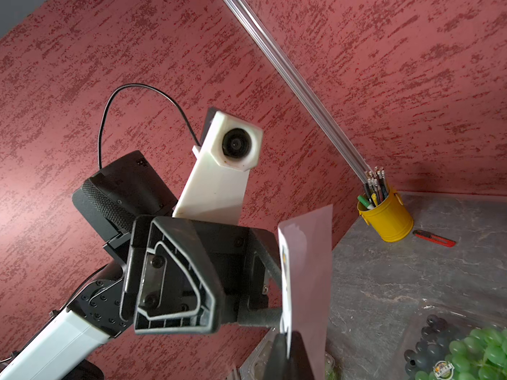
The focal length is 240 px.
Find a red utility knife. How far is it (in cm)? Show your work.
Position in the image: (433, 238)
Endpoints: (413, 230), (454, 245)
Span in pixels = sqrt((454 - 413)**2 + (245 - 230)**2) = 44 px
Physical span ~ 9.7 cm
Depth = focal length * physical span / span in pixels = 240 * 9.7 / 44 = 52.9 cm
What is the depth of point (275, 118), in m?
0.740
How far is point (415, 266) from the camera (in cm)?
54.2
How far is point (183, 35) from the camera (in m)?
0.640
